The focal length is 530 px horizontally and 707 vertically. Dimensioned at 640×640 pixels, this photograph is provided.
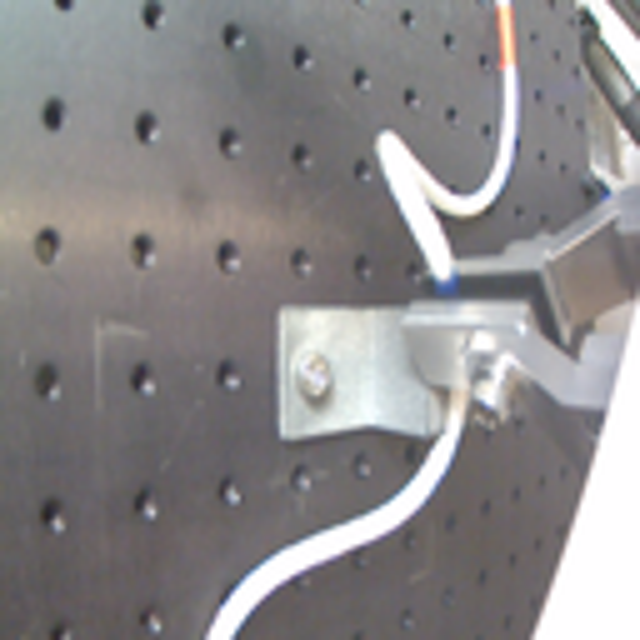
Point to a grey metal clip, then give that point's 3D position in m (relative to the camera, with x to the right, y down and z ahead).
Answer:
(367, 367), at (0.016, 0.011, 0.171)

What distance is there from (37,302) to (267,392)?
0.219 ft

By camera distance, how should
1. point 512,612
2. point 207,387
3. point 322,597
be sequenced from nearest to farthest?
point 207,387 → point 322,597 → point 512,612

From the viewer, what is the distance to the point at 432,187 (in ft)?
0.61

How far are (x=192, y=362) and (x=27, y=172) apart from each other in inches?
2.22

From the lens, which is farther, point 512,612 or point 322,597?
point 512,612

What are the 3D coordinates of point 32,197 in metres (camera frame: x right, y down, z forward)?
(-0.068, -0.023, 0.114)

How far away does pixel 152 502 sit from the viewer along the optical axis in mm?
134

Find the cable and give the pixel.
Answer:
(427, 207)

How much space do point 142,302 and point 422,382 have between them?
0.08 m

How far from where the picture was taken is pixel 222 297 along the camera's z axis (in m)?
0.14

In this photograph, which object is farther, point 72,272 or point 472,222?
point 472,222

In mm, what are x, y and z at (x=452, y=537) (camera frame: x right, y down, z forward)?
(55, 65, 203)

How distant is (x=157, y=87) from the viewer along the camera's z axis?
0.13 m

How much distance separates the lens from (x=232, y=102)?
146 mm

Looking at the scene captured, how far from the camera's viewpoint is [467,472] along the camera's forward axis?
0.684 ft

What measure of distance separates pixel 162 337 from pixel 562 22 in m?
0.26

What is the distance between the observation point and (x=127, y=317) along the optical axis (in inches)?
5.05

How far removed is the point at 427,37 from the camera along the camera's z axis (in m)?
0.20
